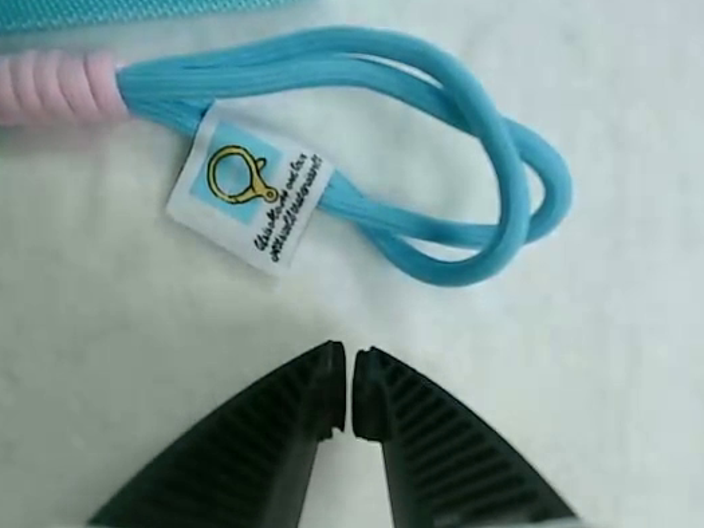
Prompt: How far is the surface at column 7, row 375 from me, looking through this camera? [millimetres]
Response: 146 millimetres, roughly.

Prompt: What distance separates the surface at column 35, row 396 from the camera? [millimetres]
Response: The camera is 146 millimetres from the surface at column 35, row 396.

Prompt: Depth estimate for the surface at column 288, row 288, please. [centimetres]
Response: The camera is 15.2 centimetres from the surface at column 288, row 288.

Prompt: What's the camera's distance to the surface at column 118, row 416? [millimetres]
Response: The camera is 146 millimetres from the surface at column 118, row 416.

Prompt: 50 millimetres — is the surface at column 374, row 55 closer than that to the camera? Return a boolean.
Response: False

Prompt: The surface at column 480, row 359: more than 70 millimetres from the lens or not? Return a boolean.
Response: True

